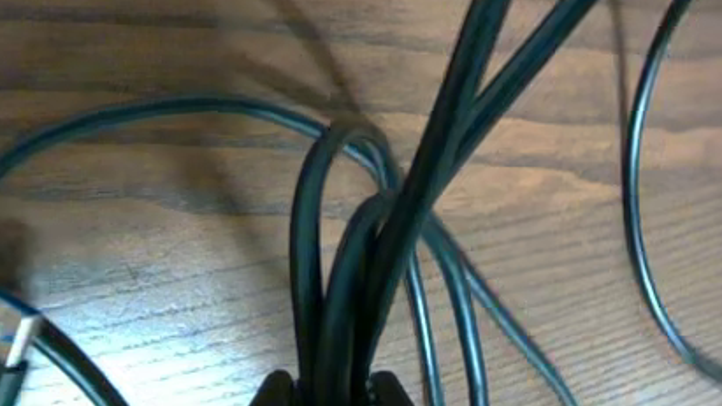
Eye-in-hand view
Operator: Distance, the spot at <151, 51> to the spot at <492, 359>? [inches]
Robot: 5.5 in
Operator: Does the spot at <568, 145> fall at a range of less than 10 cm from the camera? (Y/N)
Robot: N
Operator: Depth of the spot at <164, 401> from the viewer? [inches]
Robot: 5.7 in
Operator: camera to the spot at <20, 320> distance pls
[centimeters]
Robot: 12.7 cm
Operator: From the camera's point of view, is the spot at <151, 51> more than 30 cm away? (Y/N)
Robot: N
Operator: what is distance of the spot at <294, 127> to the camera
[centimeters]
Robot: 15.1 cm
